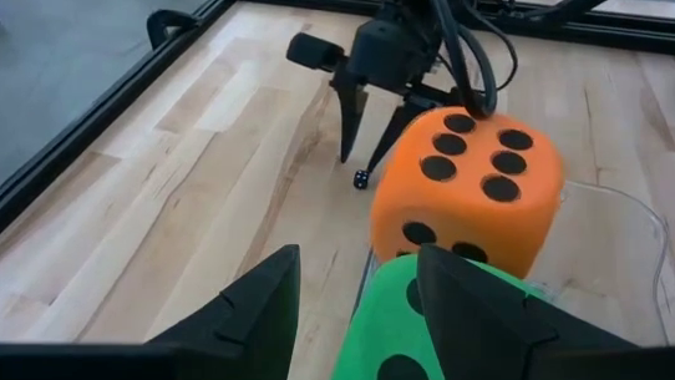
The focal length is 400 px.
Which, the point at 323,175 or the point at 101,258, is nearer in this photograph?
the point at 101,258

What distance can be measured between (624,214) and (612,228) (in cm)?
2.5

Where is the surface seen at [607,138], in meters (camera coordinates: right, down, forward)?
(0.302, -0.057, 0.458)

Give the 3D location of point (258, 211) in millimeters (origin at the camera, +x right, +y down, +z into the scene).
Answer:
(-76, 20, 383)

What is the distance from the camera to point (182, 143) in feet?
1.456

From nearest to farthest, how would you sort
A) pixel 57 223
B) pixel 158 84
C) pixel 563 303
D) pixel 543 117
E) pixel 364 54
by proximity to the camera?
pixel 364 54 → pixel 563 303 → pixel 57 223 → pixel 543 117 → pixel 158 84

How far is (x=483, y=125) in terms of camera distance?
0.214 m

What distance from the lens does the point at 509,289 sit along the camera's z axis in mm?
79

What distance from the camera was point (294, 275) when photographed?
3.59 inches

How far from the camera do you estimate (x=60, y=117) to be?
196.5 cm

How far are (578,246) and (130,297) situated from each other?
0.386 metres

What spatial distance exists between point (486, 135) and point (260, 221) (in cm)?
23.0

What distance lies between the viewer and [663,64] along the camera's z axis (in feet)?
1.835

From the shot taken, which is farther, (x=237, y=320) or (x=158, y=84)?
(x=158, y=84)

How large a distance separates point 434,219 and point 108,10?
3.292 metres

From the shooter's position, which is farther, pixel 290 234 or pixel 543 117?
pixel 543 117

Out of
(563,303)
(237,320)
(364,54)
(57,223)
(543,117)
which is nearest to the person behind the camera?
(237,320)

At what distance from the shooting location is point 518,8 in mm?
627

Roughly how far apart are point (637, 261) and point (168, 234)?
0.412m

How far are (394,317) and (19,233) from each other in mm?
383

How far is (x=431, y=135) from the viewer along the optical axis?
209mm

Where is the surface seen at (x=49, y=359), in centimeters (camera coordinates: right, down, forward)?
(-2.5, 1.5, 3.4)

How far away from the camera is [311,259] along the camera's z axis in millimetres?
348
